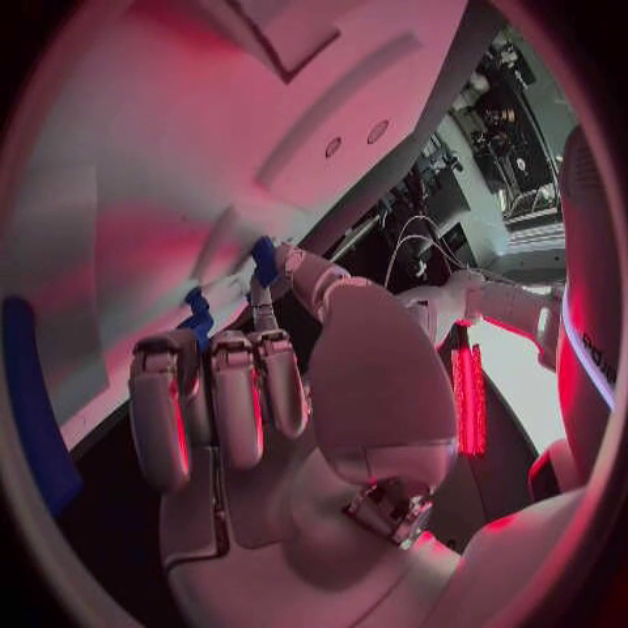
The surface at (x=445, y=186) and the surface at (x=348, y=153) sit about 157.5 centimeters from each other.
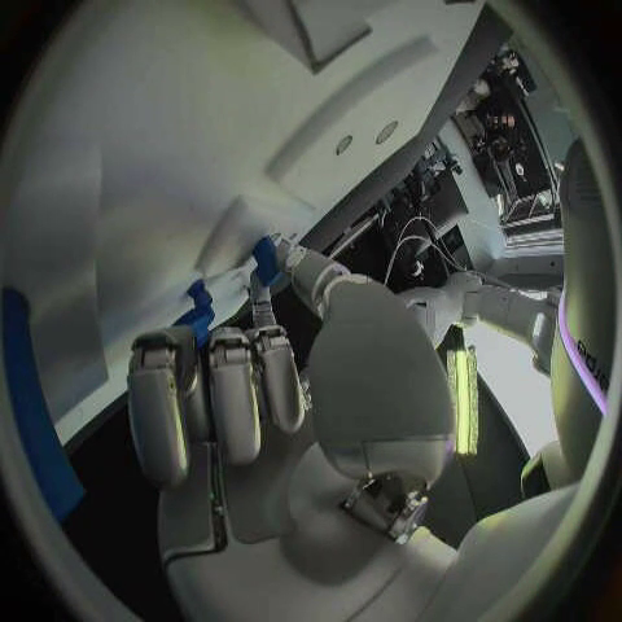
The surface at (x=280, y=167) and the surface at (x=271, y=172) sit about 0.5 centimeters from each other.
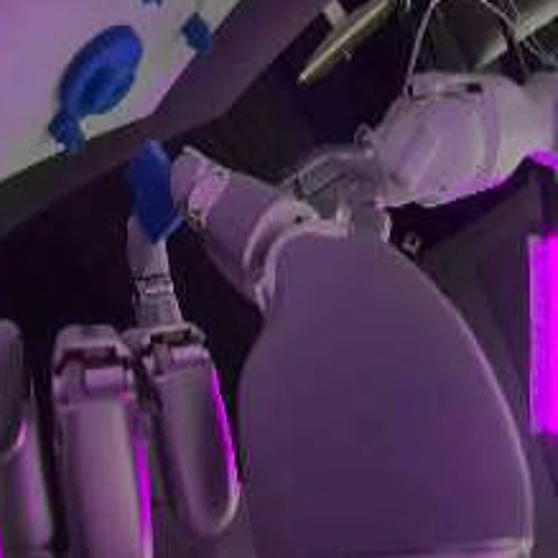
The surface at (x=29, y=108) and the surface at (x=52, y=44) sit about 4.0 centimeters from each other.
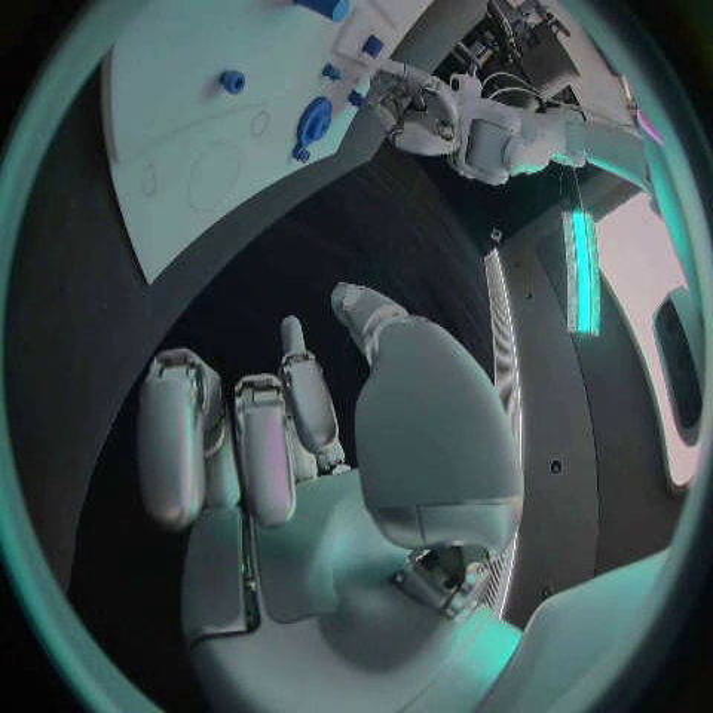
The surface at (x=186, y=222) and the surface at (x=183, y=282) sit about 8.3 centimeters from each other.
